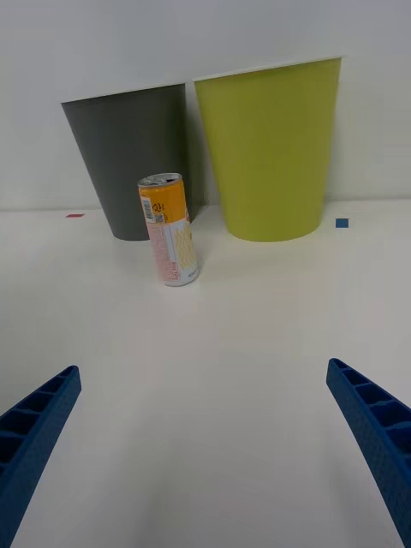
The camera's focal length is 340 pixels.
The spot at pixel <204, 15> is 12 in above the table.
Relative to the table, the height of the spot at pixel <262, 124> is 7 in.
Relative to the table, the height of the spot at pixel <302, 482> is 0 in.
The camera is 9 in above the table.
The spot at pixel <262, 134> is 6 in above the table.
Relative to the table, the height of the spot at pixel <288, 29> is 11 in.
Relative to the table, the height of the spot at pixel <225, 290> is 0 in.
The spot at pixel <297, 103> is 7 in above the table.
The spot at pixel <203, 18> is 12 in above the table.
